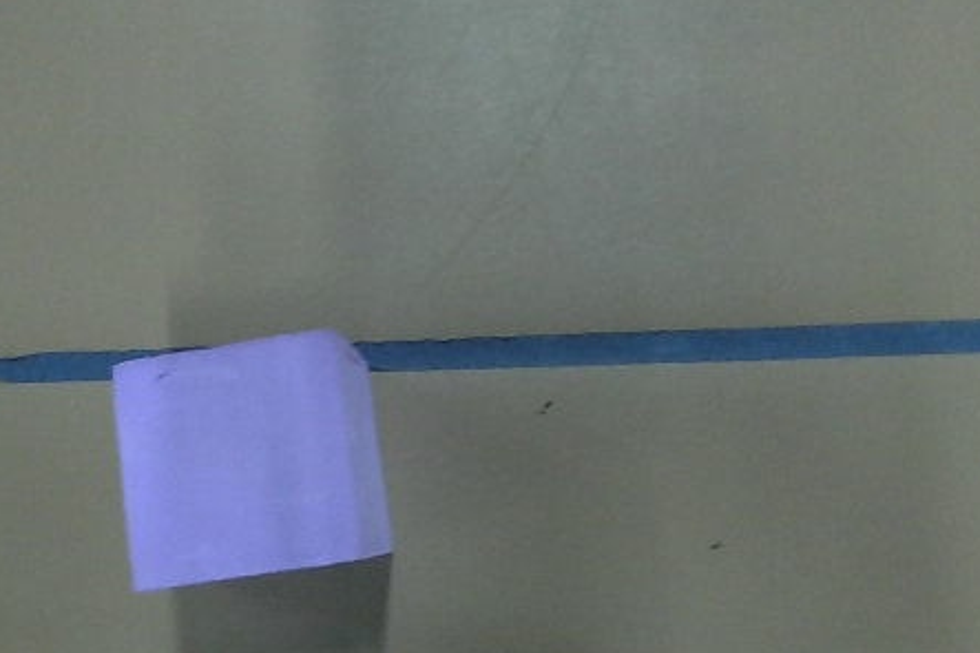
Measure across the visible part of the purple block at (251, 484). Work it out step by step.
Actual size ≈ 5.8 cm
Opposite edges: (231, 347), (264, 573)
Size in the image = √((264 − 231)² + (573 − 347)²) = 228 px
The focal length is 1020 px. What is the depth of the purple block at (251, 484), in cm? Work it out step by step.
Distance from the camera = focal length × actual size ÷ size in the image = 1020 × 5.8 ÷ 228 = 25.9 cm
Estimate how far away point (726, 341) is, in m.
0.31
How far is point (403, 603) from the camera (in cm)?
30.9
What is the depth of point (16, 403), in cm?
33.2
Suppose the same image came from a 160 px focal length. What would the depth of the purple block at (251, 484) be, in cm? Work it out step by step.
Distance from the camera = focal length × actual size ÷ size in the image = 160 × 5.8 ÷ 228 = 4.1 cm
